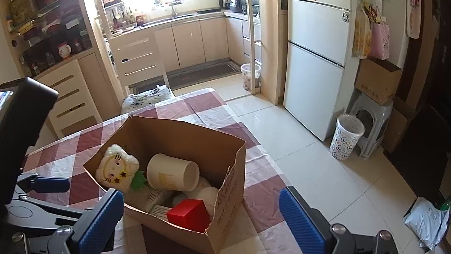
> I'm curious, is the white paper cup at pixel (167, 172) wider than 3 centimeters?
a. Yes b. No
a.
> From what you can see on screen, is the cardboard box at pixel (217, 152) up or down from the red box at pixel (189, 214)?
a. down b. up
b.
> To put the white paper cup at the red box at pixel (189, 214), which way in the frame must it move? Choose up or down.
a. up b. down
b.
